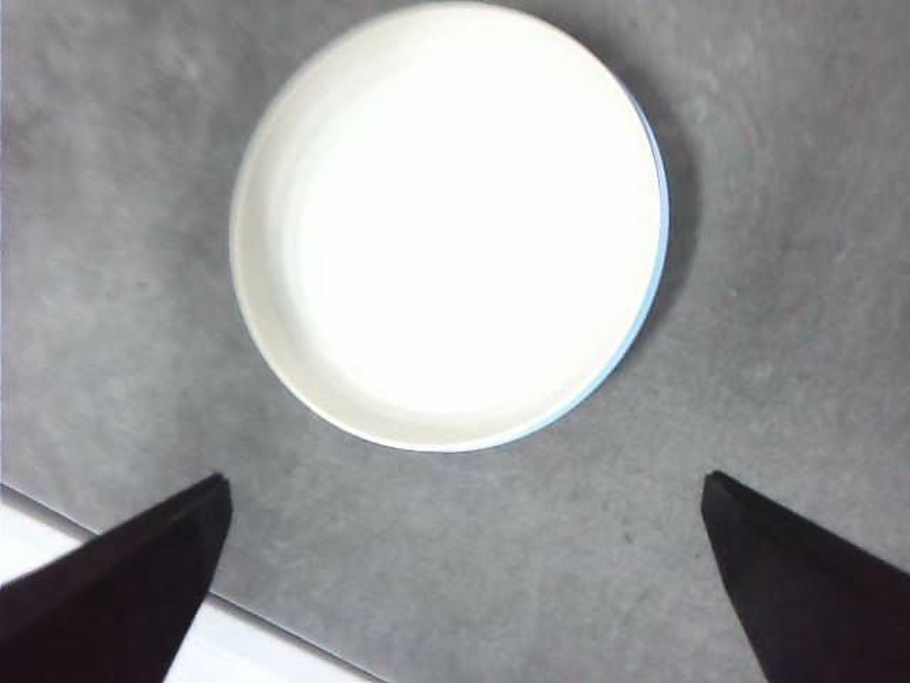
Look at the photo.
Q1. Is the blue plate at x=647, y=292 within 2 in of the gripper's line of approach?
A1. no

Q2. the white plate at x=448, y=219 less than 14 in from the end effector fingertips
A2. yes

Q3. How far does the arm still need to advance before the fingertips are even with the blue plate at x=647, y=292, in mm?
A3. 147

